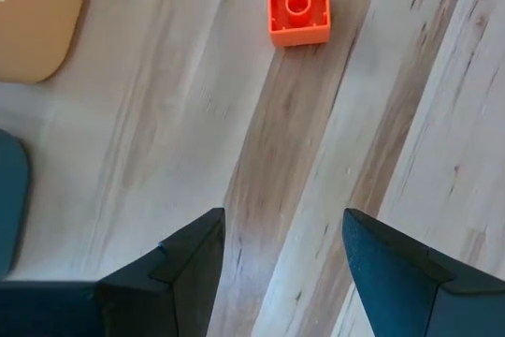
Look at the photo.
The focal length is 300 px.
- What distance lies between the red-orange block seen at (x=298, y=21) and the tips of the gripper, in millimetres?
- It measures 114 millimetres.
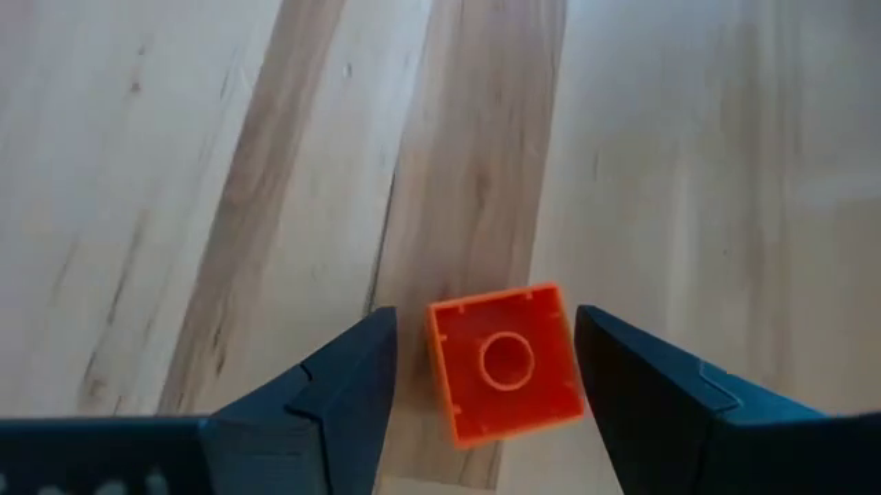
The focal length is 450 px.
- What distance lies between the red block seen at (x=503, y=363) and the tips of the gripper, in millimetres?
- It measures 10 millimetres.
